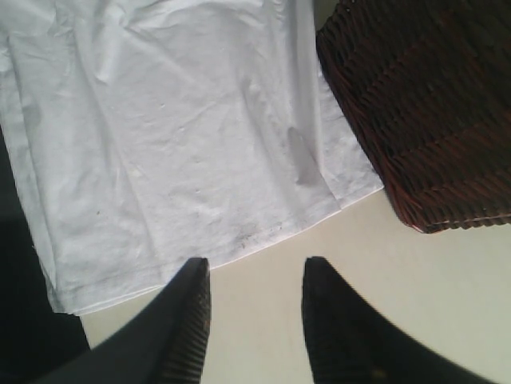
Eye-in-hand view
Operator: Forward distance along the gripper's axis, fingertips to the white T-shirt seen at (183, 137)? Answer in a sentence.
Robot: The white T-shirt seen at (183, 137) lies ahead of the gripper tips, along the gripper axis, by 12.9 inches.
Operator: Determine the left-right offset of the white T-shirt seen at (183, 137) from the fingertips. Answer in a sentence.
Robot: Taken left-right from the claw, the white T-shirt seen at (183, 137) is located 3.0 inches to the left.
